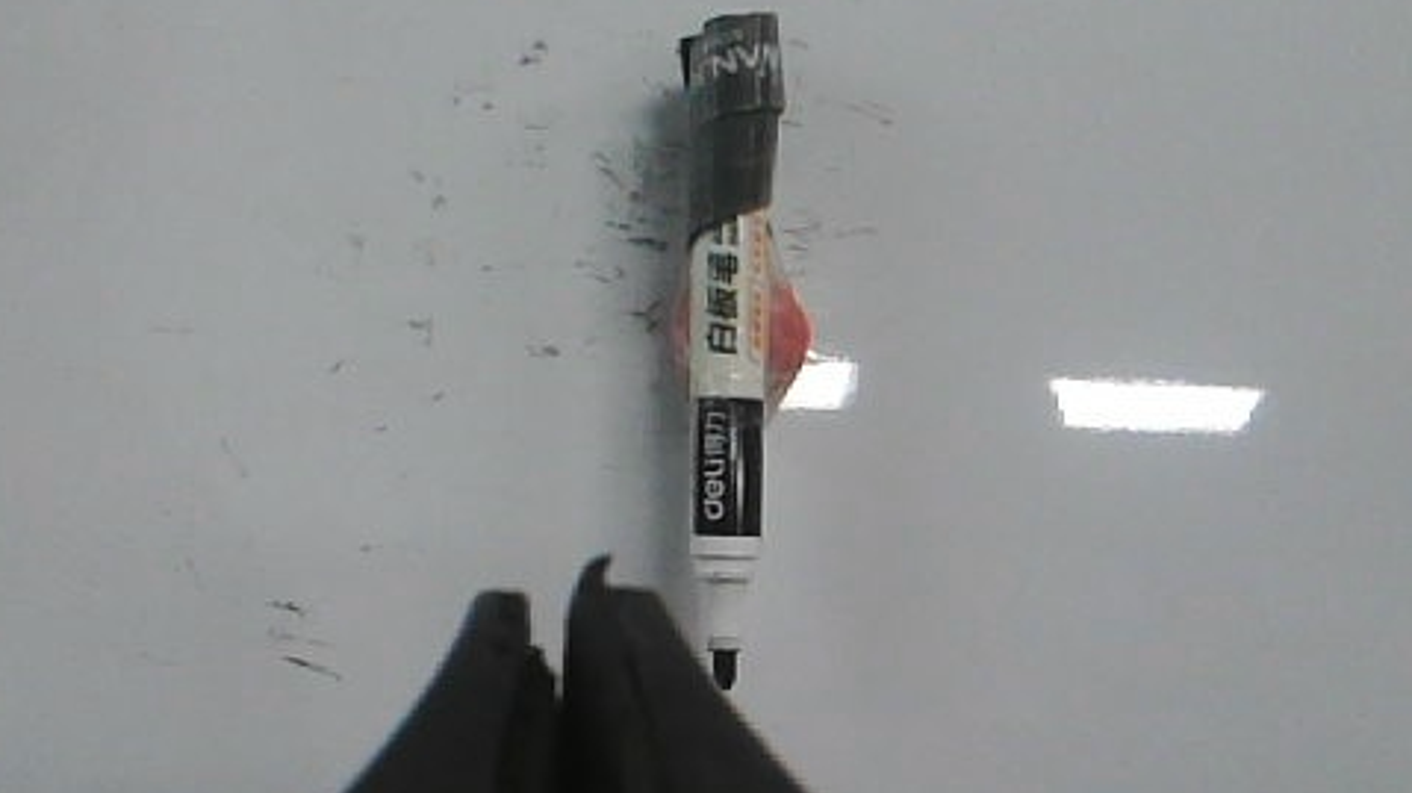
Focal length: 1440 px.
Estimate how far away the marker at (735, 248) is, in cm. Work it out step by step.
True span ~ 13.3 cm
Endpoints: (731, 16), (742, 638)
Span in pixels = sqrt((742 - 731)**2 + (638 - 16)**2) = 622 px
Distance = focal length * true span / span in pixels = 1440 * 13.3 / 622 = 30.8 cm
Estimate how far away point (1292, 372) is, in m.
0.315
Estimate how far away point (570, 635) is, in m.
0.117
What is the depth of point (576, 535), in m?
0.318
